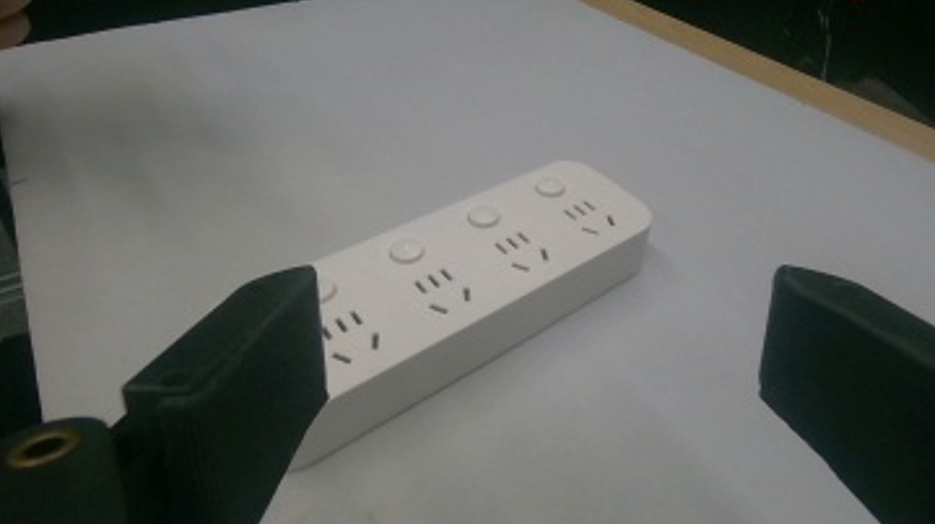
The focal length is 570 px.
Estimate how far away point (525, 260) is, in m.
0.249
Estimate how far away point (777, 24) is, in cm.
173.7
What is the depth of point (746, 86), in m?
0.462
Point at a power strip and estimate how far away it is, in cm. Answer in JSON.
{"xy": [442, 291], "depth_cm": 23.3}
